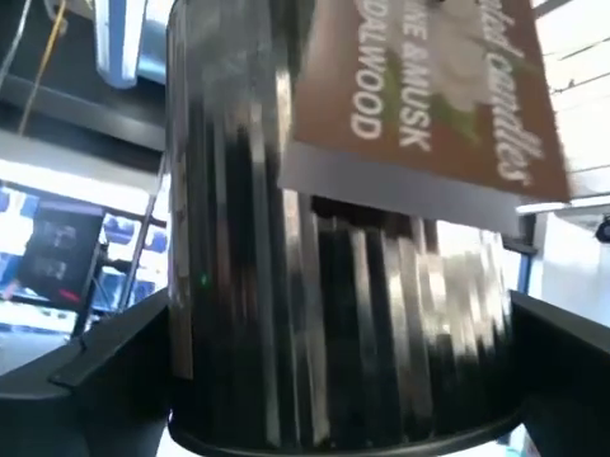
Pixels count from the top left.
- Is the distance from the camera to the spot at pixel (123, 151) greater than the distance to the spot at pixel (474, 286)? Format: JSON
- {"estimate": true}
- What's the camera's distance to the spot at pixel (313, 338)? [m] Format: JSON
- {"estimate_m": 0.066}
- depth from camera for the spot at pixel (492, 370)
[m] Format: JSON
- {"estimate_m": 0.073}
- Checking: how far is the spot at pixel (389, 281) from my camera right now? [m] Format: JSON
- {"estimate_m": 0.068}
